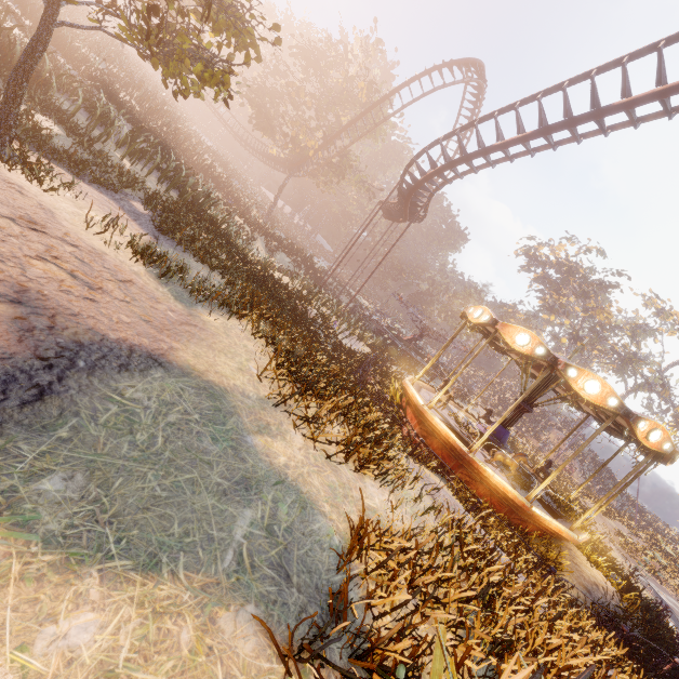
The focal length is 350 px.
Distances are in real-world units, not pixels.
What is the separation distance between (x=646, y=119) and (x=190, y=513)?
17459 millimetres

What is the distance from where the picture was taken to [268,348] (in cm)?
683

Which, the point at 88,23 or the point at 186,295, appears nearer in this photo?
the point at 186,295

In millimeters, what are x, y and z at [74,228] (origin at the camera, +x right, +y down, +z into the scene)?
(-4284, -1784, 5580)

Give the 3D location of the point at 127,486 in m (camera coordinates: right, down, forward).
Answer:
(-1.56, 1.08, 2.53)

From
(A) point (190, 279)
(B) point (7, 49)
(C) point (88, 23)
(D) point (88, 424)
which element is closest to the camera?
(D) point (88, 424)

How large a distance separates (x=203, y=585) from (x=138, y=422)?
1507mm

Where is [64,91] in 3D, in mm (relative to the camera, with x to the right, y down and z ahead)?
(-8764, -7892, 11042)

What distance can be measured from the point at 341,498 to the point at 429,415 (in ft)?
24.6

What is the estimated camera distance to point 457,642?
134 inches

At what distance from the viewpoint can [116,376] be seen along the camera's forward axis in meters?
3.40

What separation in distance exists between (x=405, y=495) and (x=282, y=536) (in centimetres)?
296

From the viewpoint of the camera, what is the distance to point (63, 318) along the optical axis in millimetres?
3603

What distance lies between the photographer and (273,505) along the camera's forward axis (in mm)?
3323

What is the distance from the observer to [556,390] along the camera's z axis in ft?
51.8

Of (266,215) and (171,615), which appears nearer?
(171,615)

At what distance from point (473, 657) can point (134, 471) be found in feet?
11.5

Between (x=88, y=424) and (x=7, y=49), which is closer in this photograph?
(x=88, y=424)

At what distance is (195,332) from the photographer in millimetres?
5306

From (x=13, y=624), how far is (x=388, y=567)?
293cm

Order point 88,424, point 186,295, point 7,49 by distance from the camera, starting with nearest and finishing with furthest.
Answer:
1. point 88,424
2. point 186,295
3. point 7,49

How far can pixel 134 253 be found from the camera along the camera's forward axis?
624 centimetres

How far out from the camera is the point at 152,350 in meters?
4.17
